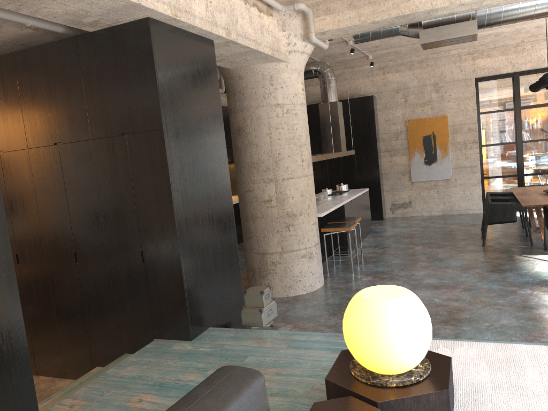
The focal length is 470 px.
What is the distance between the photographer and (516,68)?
411 inches

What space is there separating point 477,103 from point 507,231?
362cm

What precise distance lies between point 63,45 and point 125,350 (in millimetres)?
2639

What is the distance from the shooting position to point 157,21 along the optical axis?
3.70 m

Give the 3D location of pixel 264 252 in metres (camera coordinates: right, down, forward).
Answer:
(-0.13, 0.62, 6.28)

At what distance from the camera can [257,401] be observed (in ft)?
5.27

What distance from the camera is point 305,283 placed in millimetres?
6335

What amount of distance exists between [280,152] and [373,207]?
6.09 meters

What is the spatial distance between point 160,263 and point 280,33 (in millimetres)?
3319

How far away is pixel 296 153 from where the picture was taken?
6.19 metres

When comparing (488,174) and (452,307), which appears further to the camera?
(488,174)

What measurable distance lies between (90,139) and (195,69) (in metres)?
1.08

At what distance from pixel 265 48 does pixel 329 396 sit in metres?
3.97

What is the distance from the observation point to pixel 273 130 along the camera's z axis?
6.06m

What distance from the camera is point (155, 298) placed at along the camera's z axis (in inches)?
156

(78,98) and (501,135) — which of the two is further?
(501,135)

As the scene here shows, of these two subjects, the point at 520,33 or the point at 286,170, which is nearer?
the point at 286,170

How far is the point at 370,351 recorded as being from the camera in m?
2.34

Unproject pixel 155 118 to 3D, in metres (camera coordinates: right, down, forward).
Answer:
(-0.92, -0.68, 3.70)

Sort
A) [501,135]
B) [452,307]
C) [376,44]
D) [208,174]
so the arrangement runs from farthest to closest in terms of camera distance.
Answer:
[501,135], [376,44], [452,307], [208,174]

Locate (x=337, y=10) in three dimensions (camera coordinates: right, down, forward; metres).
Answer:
(0.77, -2.36, 5.75)

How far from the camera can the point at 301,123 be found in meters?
6.24

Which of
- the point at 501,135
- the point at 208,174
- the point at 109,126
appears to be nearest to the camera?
the point at 109,126
